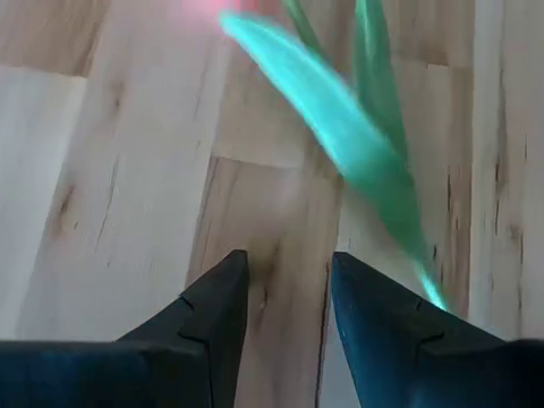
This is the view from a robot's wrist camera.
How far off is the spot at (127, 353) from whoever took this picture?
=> Maybe 3.4 centimeters.
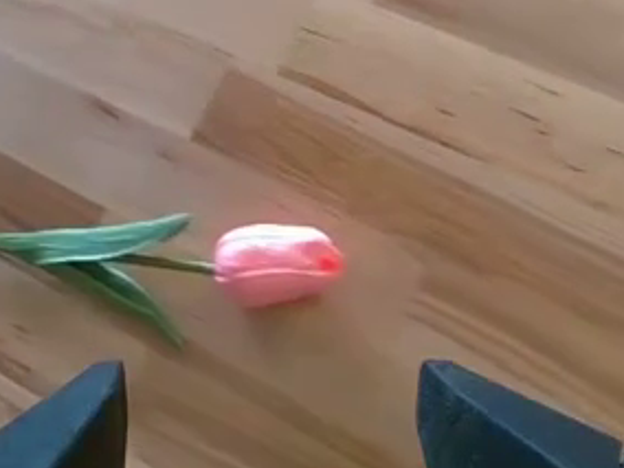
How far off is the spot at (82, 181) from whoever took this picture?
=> Maybe 31.8 centimeters.
